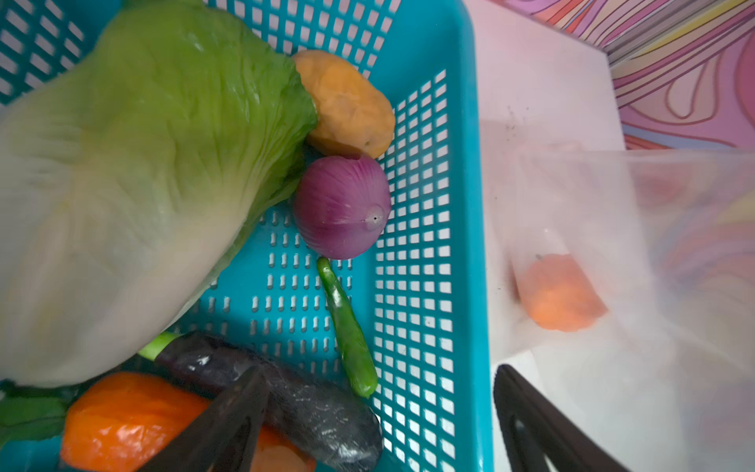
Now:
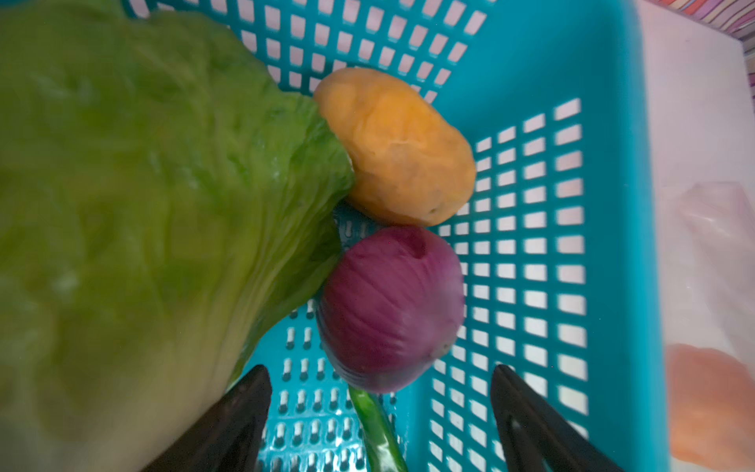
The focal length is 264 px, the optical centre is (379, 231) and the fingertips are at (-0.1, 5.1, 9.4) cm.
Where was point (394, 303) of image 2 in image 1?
[341, 183]
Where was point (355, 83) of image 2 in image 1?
[312, 57]
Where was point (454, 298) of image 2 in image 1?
[379, 190]
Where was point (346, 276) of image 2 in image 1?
[311, 172]
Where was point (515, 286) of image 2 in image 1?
[418, 201]
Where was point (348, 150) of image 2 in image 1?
[313, 98]
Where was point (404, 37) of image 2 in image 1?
[343, 32]
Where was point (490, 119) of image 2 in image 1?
[404, 88]
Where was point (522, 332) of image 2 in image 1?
[422, 226]
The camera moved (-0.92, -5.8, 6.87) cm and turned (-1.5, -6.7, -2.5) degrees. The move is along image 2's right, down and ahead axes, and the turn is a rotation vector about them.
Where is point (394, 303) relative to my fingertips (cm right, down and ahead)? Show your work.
Match in image 1: (341, 183)
Lens distortion: small, but non-square pixels can throw off triangulation
Depth: about 9.9 cm
Right of the camera: about 0.6 cm
Down from the camera: about 2.5 cm
Offset = (right, down, depth) - fingertips = (0.6, 2.5, 9.9) - (-0.1, 5.1, 9.4) = (0.7, -2.6, 0.5) cm
Between the fingers? no
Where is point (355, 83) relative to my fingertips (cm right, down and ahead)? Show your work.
Match in image 1: (312, 57)
Lens distortion: small, but non-square pixels can throw off triangulation
Depth: about 11.4 cm
Right of the camera: about -1.0 cm
Down from the camera: about -6.0 cm
Offset = (right, down, depth) - fingertips = (-1.0, -6.0, 11.4) - (-0.1, 5.1, 9.4) = (-0.9, -11.1, 2.0) cm
Between the fingers? no
